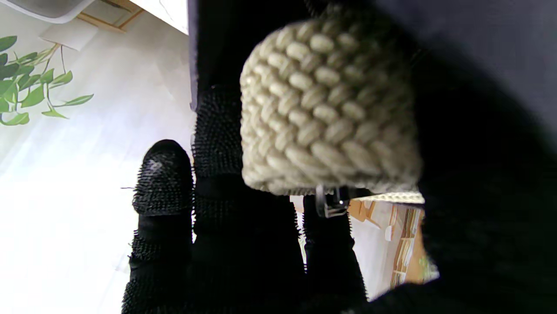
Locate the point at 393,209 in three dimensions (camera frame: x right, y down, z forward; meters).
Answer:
(0.401, 0.165, 0.789)

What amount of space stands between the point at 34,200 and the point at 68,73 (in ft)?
0.664

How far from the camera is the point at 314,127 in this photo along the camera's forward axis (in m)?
0.055

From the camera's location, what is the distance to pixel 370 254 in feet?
2.349

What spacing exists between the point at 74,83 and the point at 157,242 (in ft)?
1.334

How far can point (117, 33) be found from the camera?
0.416 m

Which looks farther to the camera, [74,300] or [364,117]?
[74,300]

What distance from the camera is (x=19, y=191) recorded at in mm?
335

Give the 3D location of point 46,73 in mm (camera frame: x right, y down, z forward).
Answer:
(-352, -135, 364)

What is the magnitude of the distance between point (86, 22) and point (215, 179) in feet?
1.656

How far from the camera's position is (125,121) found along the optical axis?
40.0 centimetres

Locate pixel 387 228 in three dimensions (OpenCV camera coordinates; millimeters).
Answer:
(374, 222, 772)

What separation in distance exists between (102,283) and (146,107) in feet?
0.970

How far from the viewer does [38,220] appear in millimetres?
344

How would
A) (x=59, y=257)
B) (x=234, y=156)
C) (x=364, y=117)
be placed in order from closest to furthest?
(x=364, y=117) < (x=234, y=156) < (x=59, y=257)

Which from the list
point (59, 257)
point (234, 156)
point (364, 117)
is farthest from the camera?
point (59, 257)

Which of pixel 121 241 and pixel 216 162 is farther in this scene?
pixel 121 241

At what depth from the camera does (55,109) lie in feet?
1.181

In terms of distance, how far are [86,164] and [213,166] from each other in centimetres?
39.6

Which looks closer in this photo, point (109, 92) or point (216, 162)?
point (216, 162)

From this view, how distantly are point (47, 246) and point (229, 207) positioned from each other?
0.428m

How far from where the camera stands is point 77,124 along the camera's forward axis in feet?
1.214

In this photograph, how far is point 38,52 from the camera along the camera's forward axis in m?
0.370
